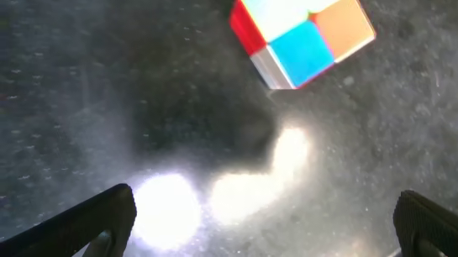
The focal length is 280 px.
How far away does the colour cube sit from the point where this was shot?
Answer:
Roughly 12.5 centimetres
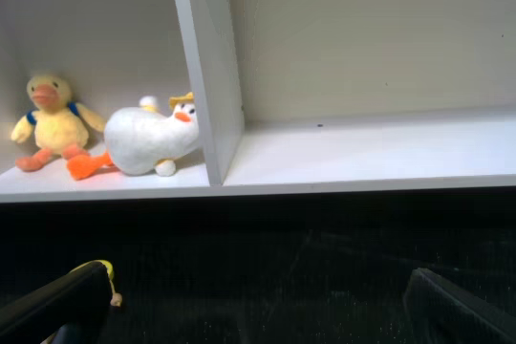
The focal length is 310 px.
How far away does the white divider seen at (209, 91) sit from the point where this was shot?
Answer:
Roughly 30.4 centimetres
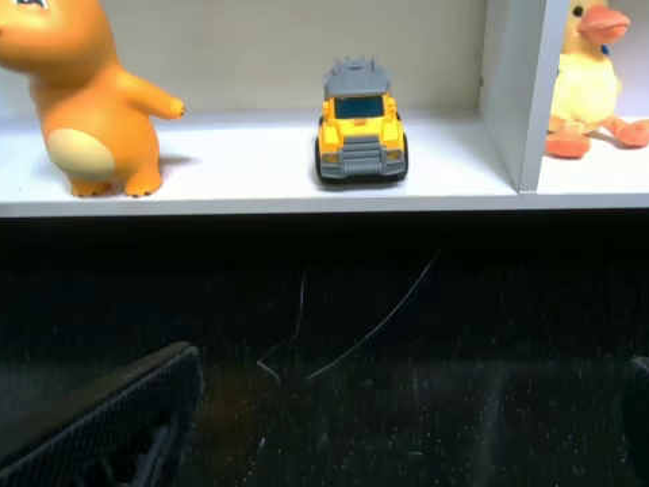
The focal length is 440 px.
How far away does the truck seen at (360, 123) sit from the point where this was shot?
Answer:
Roughly 28.5 centimetres
